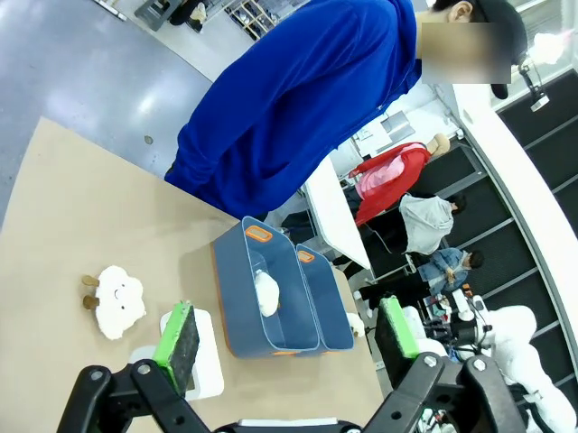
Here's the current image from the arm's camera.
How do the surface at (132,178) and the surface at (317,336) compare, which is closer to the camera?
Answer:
Looking at the surface at (132,178) and the surface at (317,336), the camera sits closer to the surface at (132,178).
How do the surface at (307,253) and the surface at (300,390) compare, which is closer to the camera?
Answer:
Looking at the surface at (307,253) and the surface at (300,390), the camera sits closer to the surface at (300,390).
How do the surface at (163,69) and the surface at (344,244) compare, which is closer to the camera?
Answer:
Looking at the surface at (163,69) and the surface at (344,244), the camera sits closer to the surface at (344,244).
